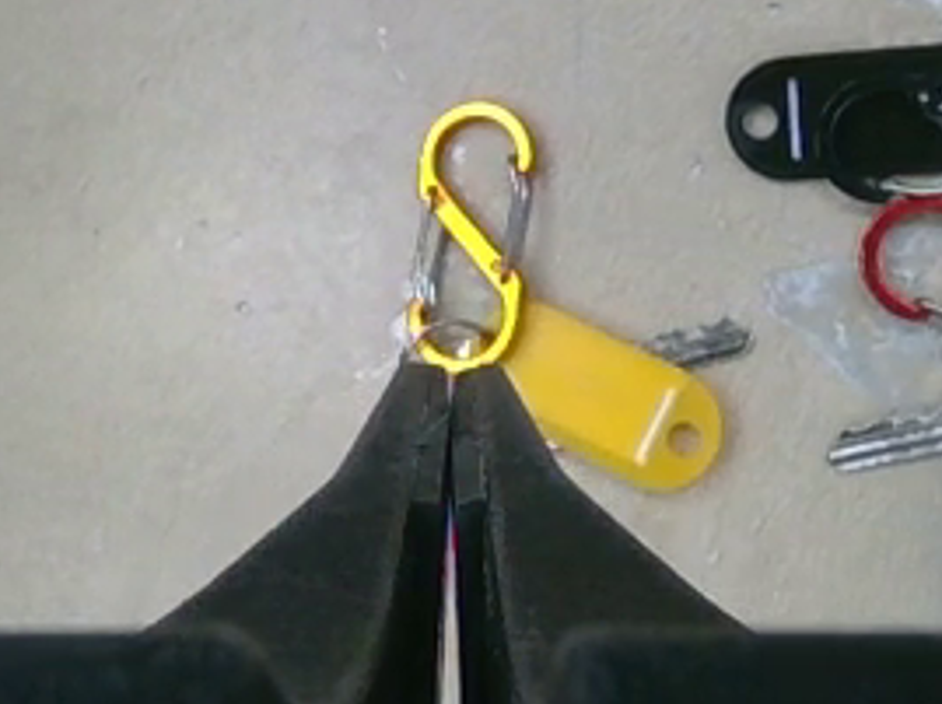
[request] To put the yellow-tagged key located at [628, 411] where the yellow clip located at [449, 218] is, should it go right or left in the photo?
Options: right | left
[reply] left
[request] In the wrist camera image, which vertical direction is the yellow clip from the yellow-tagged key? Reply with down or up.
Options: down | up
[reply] up
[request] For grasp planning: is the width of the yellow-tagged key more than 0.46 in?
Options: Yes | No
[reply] Yes
